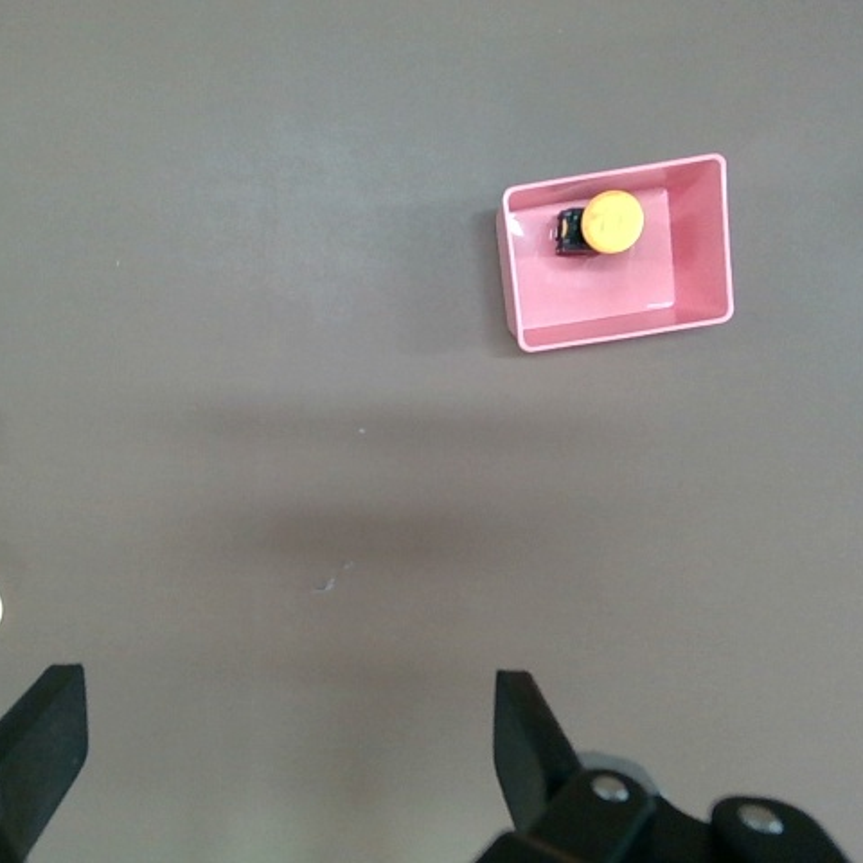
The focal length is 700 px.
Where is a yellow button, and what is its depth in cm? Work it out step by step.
Pixel: (612, 220)
Opposite edges: (581, 222), (642, 222)
Apparent span = 642 - 581 = 61 px
Physical span ≈ 4.0 cm
Distance from the camera = focal length * physical span / apparent span = 700 * 4.0 / 61 = 45.9 cm
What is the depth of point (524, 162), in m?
0.515
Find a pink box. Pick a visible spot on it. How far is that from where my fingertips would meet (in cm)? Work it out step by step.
Where the fingertips would meet: pixel (296, 687), depth ≈ 16.4 cm
Pink box: pixel (671, 283), depth ≈ 52.6 cm
Forward = object depth - fingertip depth = 52.6 - 16.4 = 36.2 cm
Right of the fingertips ≈ 26.1 cm
Down from the fingertips ≈ -17.5 cm
Distance = sqrt(forward^2 + right^2 + down^2) = sqrt(36.2^2 + 26.1^2 + (-17.5)^2) = 47.9 cm
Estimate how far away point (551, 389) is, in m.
0.546
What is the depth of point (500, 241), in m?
0.514
